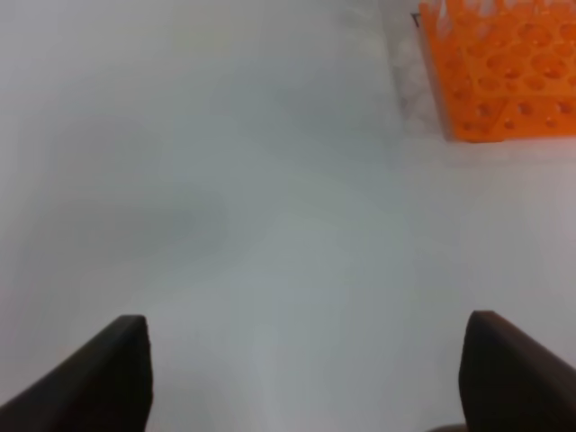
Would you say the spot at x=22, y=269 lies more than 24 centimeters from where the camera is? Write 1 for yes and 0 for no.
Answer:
1
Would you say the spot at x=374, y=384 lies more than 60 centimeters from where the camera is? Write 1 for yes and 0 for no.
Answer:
0
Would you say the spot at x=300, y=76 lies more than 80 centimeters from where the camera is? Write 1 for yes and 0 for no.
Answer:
0
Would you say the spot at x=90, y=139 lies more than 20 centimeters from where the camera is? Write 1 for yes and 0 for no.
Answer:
1
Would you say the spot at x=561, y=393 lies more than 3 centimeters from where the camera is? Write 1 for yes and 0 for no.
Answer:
1
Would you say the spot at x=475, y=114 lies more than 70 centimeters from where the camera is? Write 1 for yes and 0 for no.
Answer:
0
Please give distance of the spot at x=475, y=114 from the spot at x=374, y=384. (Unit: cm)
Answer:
22.7 centimeters.
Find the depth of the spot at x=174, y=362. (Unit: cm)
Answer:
33.9 centimeters.
